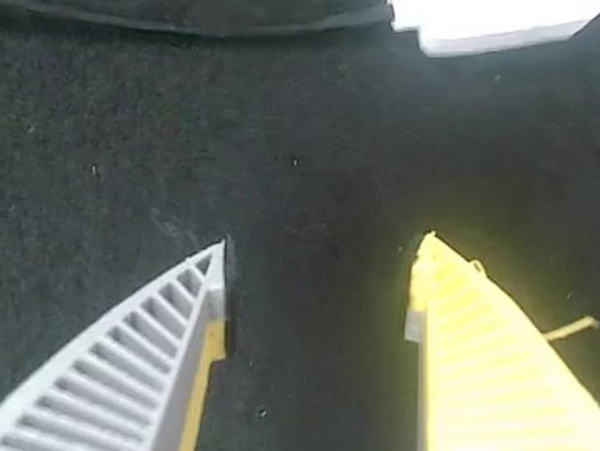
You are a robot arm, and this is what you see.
Guess how far the spot at pixel column 211, row 186 is from the lens. Round it.

18 cm.

Using depth, how far is the spot at pixel column 214, row 388 from the spot at pixel column 394, row 431? Round it.

5 cm.

how far away is the spot at pixel column 292, row 87 from the camera in this shot
Round it.

19 cm.

How distant is the spot at pixel column 292, row 87 from the spot at pixel column 397, row 321? Round it.

7 cm.

